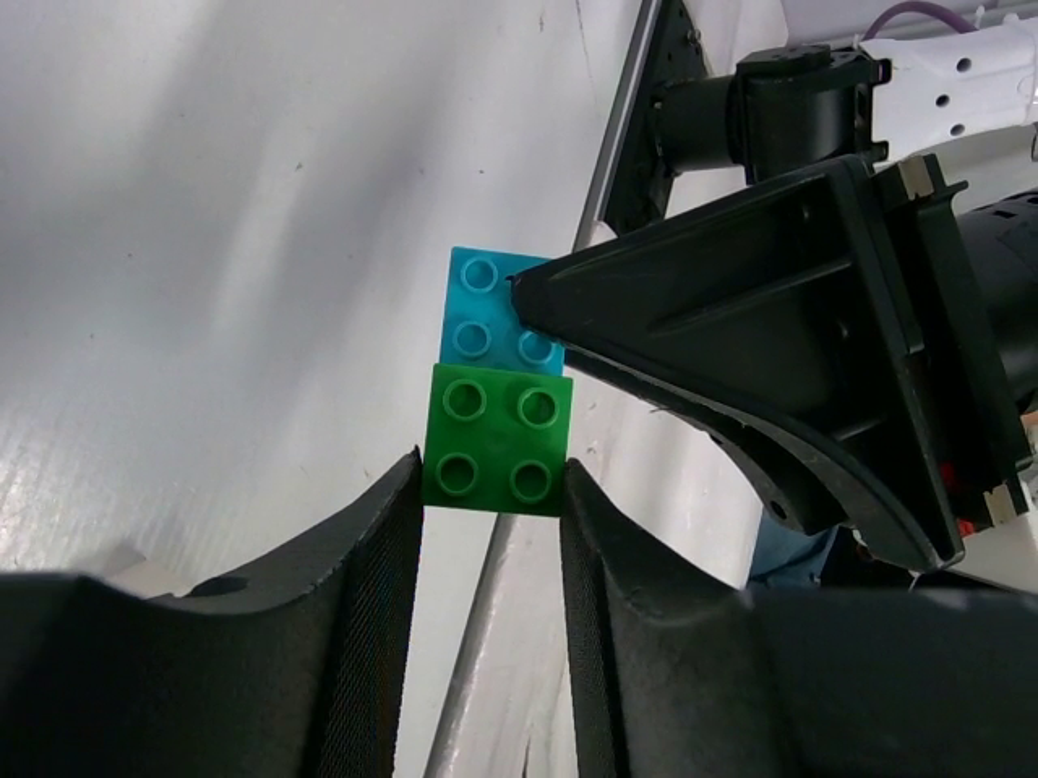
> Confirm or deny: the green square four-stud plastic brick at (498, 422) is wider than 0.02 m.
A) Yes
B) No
A)
